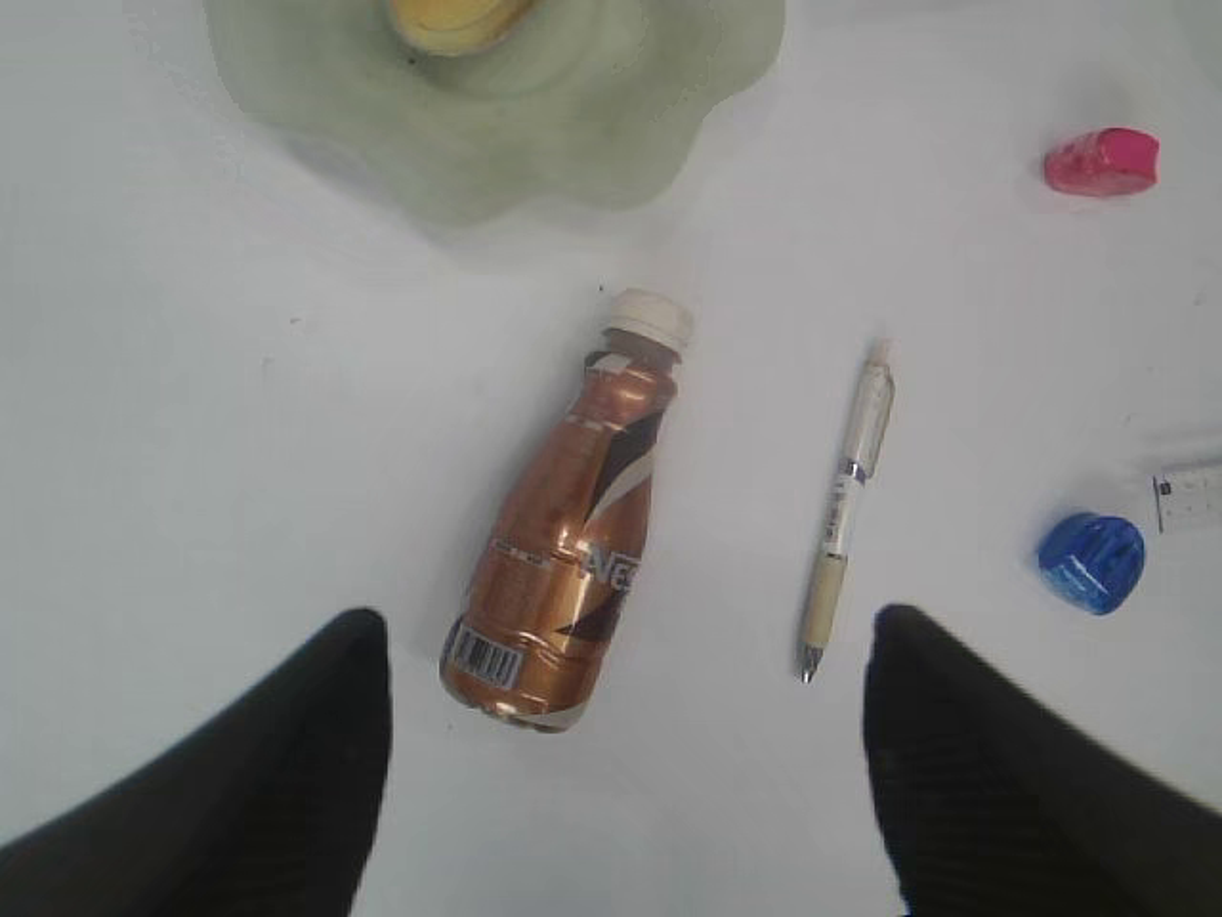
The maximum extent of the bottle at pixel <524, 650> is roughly 0.163 meters.
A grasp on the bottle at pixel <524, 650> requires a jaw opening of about 0.051 meters.
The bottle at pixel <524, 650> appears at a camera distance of 0.329 meters.
